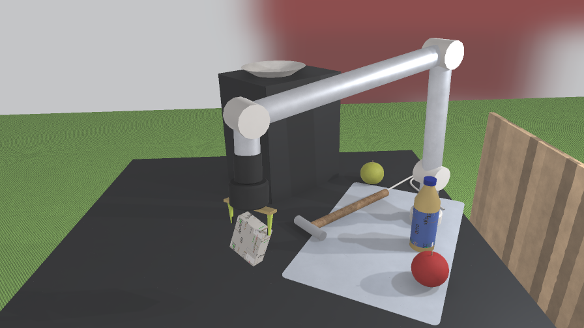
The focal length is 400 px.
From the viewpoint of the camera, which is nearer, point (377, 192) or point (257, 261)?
point (257, 261)

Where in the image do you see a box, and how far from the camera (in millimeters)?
(250,238), 805 millimeters

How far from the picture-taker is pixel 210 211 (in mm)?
1224

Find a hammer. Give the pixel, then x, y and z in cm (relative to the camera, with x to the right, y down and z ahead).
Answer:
(337, 215), at (13.1, 14.8, 114.2)

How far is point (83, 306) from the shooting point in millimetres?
862

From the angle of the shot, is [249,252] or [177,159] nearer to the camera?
[249,252]

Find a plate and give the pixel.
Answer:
(273, 68)

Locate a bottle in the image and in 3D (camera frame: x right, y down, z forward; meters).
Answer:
(425,217), at (0.325, 0.129, 0.964)

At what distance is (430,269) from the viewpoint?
0.853m

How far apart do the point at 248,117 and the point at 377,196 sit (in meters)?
0.647

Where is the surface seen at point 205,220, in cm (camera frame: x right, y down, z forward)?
(-25.7, 16.8, 117.6)

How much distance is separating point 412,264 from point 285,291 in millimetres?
292

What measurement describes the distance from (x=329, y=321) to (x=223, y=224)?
0.462 m

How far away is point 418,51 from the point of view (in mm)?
900

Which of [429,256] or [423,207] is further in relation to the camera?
[423,207]

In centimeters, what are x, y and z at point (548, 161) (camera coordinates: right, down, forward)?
(80.5, -0.9, 124.1)

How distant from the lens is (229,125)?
30.13 inches

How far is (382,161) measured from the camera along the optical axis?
1536 mm

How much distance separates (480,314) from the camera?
81.5 centimetres

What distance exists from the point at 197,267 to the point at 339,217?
422 mm

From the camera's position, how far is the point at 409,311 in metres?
0.825
